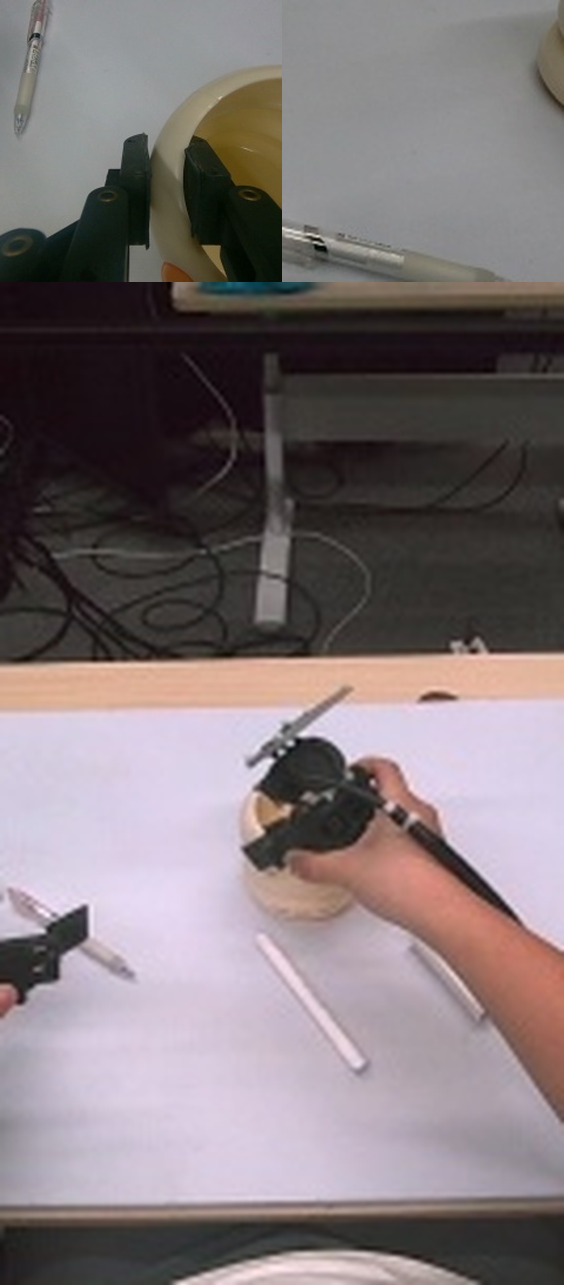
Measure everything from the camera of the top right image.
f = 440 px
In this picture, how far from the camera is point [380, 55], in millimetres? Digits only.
276

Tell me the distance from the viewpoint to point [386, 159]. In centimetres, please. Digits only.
22.1

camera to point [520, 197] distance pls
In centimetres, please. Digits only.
22.1

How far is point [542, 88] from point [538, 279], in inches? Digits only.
5.3

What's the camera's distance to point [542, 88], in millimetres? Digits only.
284

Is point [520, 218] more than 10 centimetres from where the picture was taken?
Yes

